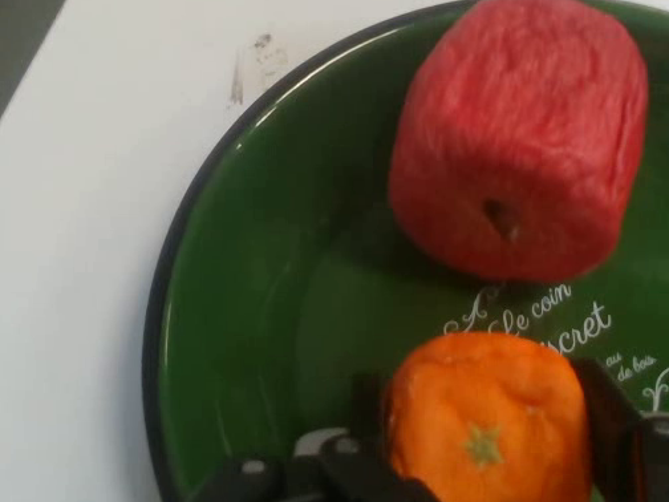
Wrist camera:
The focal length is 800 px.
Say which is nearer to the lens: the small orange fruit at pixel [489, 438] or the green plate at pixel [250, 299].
small orange fruit
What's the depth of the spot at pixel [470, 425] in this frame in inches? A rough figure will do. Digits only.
6
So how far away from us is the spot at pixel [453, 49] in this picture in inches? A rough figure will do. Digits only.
8
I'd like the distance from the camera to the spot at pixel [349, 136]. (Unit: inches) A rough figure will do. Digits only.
10
